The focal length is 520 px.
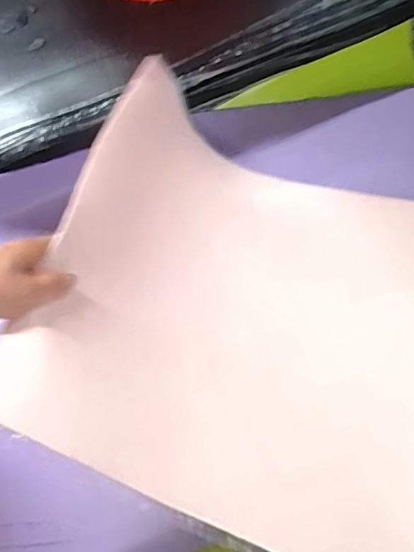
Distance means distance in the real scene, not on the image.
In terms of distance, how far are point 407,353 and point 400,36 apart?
512 mm

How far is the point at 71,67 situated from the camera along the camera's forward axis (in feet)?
2.38

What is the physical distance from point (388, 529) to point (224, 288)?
1.096 feet

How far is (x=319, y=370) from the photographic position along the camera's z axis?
0.78 metres

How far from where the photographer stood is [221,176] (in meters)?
0.81

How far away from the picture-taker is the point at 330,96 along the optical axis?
90.7 centimetres

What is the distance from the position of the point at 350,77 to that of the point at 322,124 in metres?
0.10

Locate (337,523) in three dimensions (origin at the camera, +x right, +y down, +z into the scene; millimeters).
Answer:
(150, 280, 743)

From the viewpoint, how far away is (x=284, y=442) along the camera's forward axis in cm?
77.7

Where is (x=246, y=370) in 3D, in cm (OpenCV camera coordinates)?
(5.0, 11.7, 79.0)

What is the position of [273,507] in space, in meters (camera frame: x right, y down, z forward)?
(0.077, 0.273, 0.763)

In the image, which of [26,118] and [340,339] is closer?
[26,118]

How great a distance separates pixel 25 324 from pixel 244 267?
15.58 inches

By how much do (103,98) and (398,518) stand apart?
64.9 cm

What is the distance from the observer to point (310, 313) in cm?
78.8

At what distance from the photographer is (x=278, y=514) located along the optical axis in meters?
0.76

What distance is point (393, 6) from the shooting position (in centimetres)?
79.2

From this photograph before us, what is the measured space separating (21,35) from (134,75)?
8.38 inches

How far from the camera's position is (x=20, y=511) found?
30.72 inches
